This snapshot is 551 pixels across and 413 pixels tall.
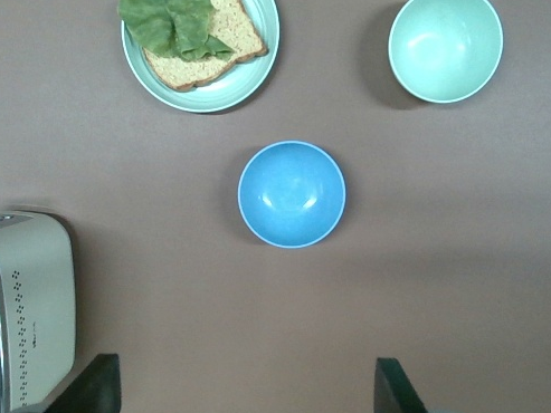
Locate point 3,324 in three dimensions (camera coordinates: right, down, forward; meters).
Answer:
(-0.285, 0.124, 0.446)

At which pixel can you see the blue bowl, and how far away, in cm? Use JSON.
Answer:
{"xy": [293, 194], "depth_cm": 58.4}

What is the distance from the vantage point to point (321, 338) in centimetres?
62.3

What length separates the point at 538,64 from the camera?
0.569 metres

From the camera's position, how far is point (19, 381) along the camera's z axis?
47.5cm

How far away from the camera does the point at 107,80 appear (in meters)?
0.580

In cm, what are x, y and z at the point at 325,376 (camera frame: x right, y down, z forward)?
(7.4, 25.1, 63.0)

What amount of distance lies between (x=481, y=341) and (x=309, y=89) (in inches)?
17.06

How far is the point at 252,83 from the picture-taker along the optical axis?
563mm

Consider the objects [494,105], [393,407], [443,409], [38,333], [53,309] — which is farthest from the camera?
[443,409]

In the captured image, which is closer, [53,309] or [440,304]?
[53,309]

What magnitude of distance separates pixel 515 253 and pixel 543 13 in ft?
1.043

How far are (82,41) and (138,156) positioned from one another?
0.165 meters

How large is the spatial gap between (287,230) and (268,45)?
24.0cm

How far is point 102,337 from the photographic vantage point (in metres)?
0.628

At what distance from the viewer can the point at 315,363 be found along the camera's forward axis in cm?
62.8

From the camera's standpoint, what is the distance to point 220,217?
604 millimetres

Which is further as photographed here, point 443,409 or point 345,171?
point 443,409
